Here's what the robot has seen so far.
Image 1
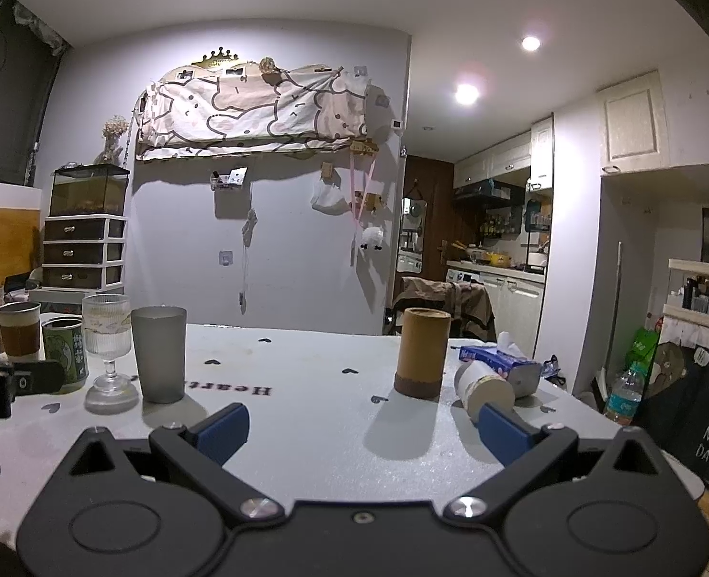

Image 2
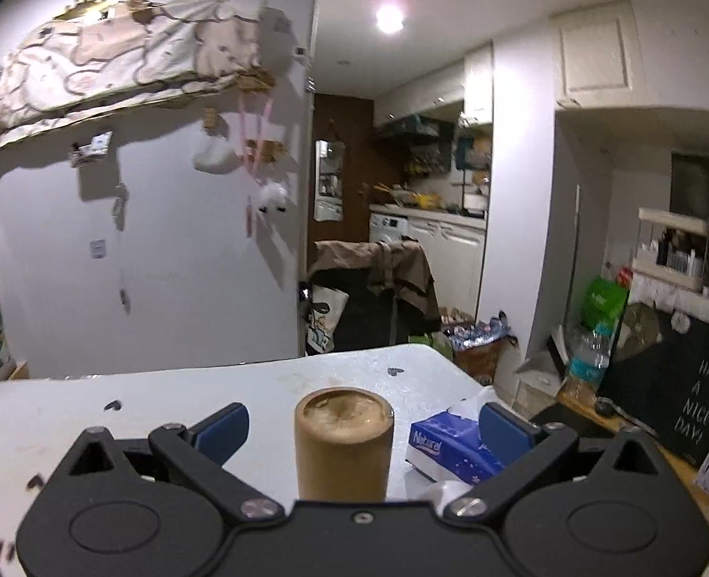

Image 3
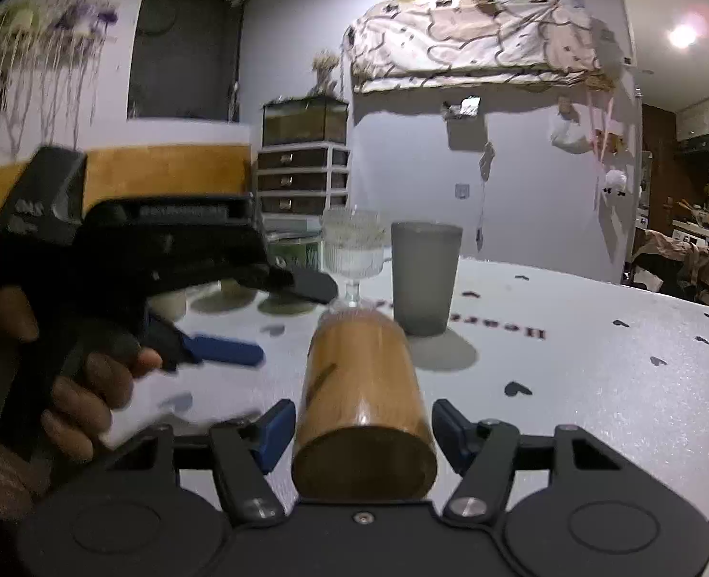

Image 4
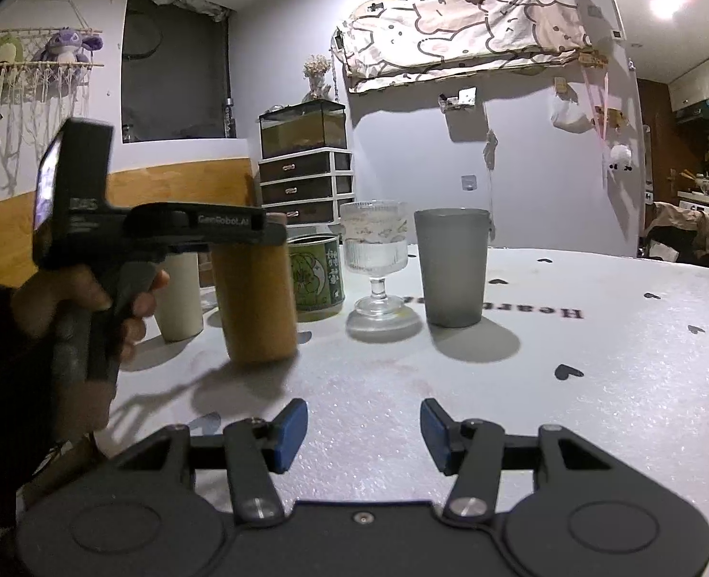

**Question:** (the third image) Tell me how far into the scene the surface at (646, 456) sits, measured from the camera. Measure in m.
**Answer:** 0.17 m

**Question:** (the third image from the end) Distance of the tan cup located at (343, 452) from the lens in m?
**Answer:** 0.20 m

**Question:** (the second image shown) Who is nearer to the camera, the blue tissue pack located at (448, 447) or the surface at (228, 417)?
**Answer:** the surface at (228, 417)

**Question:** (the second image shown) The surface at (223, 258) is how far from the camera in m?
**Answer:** 1.04 m

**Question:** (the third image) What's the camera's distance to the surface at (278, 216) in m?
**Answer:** 1.36 m

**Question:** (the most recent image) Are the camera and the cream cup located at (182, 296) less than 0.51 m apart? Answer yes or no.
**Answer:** yes

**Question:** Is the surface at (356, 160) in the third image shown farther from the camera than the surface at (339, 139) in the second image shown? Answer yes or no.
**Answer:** no

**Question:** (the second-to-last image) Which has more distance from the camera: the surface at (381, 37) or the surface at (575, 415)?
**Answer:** the surface at (381, 37)

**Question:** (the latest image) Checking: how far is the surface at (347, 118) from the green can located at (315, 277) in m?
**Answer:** 1.15 m

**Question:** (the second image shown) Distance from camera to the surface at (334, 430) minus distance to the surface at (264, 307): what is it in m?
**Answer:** -0.92 m

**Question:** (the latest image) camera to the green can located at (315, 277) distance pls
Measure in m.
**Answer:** 0.42 m

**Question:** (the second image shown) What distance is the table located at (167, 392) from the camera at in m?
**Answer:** 0.43 m

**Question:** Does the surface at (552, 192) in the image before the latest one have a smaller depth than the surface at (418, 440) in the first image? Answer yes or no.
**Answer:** no

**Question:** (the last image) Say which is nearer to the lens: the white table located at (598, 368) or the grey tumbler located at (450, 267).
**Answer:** the white table

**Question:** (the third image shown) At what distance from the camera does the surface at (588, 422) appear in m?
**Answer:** 0.21 m

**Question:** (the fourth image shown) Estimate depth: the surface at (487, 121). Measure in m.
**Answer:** 1.12 m

